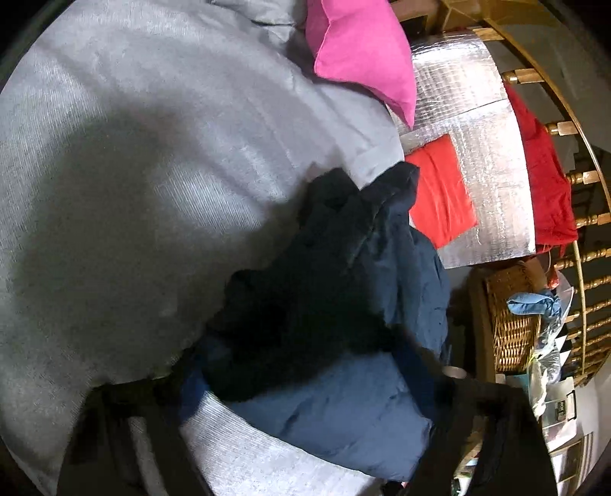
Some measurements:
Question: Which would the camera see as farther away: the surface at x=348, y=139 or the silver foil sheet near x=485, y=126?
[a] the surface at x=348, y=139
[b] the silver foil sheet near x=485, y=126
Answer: [b] the silver foil sheet near x=485, y=126

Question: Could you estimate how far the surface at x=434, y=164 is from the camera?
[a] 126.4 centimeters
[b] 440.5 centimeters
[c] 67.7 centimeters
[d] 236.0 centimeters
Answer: [c] 67.7 centimeters

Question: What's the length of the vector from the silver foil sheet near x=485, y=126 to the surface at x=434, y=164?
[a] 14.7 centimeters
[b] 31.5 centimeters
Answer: [b] 31.5 centimeters

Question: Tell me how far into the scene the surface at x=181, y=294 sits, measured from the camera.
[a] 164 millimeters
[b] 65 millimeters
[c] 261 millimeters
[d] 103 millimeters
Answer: [d] 103 millimeters

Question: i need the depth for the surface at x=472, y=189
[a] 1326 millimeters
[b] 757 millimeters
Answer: [b] 757 millimeters

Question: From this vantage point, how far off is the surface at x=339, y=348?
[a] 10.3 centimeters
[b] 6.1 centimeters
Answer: [a] 10.3 centimeters

